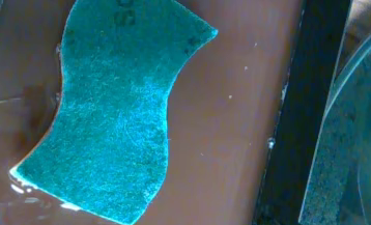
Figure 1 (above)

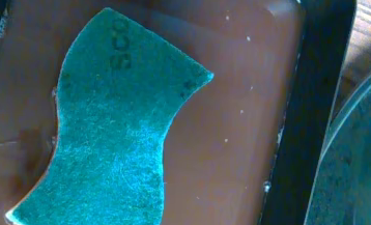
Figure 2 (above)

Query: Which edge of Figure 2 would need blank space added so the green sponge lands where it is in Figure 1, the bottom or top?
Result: bottom
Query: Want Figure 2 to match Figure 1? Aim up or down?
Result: down
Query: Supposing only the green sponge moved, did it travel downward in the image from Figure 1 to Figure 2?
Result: yes
